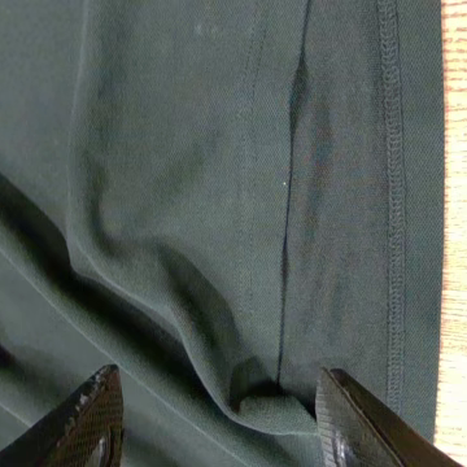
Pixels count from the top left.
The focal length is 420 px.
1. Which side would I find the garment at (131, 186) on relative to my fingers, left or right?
left
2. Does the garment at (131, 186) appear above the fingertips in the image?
yes
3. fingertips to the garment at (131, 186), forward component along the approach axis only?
11.5 cm
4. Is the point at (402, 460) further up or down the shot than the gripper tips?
down
